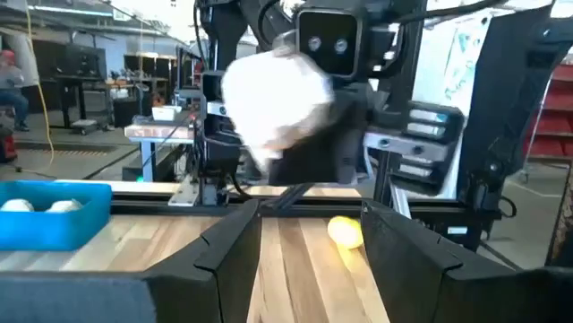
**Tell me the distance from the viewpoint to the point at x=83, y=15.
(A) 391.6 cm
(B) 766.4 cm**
(A) 391.6 cm

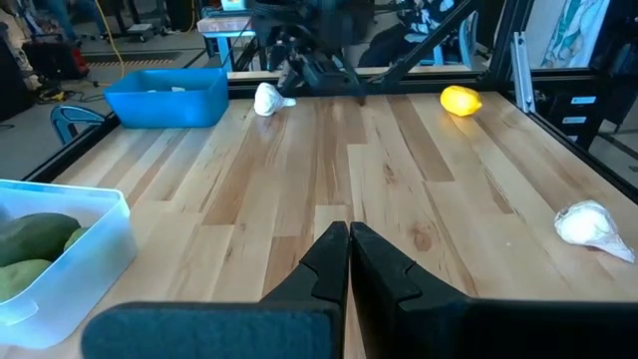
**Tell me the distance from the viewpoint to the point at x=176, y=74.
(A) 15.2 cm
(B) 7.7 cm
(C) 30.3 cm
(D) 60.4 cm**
(D) 60.4 cm

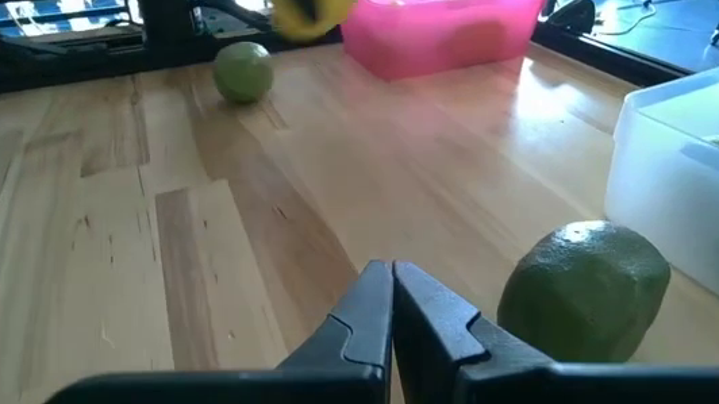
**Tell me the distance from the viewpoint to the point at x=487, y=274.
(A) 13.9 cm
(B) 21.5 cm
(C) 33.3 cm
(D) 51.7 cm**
(B) 21.5 cm

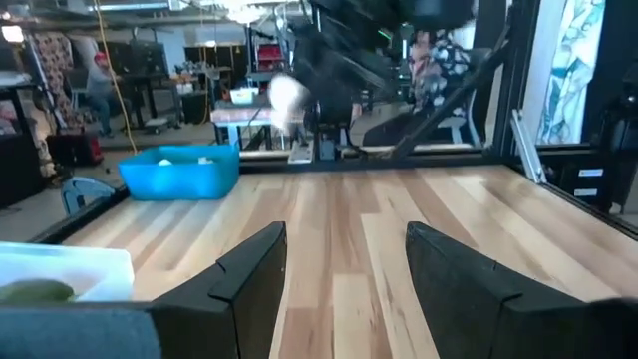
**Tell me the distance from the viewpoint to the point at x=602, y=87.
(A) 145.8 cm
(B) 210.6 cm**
(B) 210.6 cm

